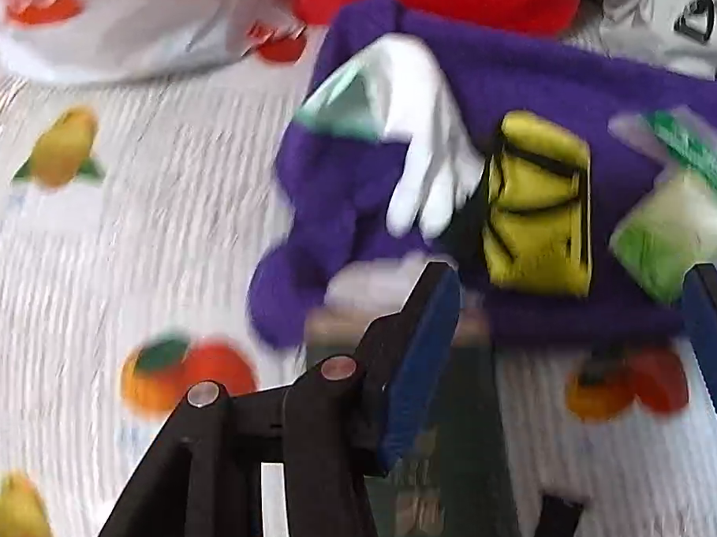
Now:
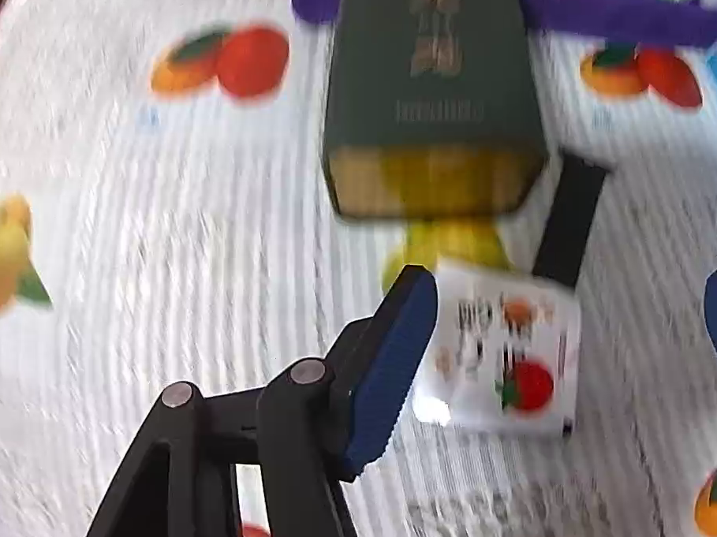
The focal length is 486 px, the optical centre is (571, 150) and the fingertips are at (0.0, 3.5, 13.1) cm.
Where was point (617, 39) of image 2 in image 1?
[606, 341]
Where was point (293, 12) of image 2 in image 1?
[252, 329]
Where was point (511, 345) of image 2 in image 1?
out of view
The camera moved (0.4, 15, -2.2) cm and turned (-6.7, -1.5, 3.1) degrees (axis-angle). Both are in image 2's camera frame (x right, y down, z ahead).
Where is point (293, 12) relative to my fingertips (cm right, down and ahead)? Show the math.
Same point in image 1: (252, 329)
Lens distortion: too large to triangulate
Depth ≈ 22.4 cm
Right of the camera ≈ -15.0 cm
Down from the camera ≈ -7.5 cm
Offset = (right, down, depth) - fingertips = (-15.0, -7.5, 22.4) - (0.0, 3.5, 13.1) = (-15.0, -11.0, 9.3) cm
Would closing now pinch that exact spot? no
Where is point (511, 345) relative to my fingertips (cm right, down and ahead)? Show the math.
Same point in image 1: out of view, so can't triangulate
Depth ≈ 18.2 cm
Right of the camera ≈ -2.4 cm
Down from the camera ≈ 7.8 cm
Offset = (right, down, depth) - fingertips = (-2.4, 7.8, 18.2) - (0.0, 3.5, 13.1) = (-2.4, 4.3, 5.1) cm
Would closing now pinch that exact spot? no
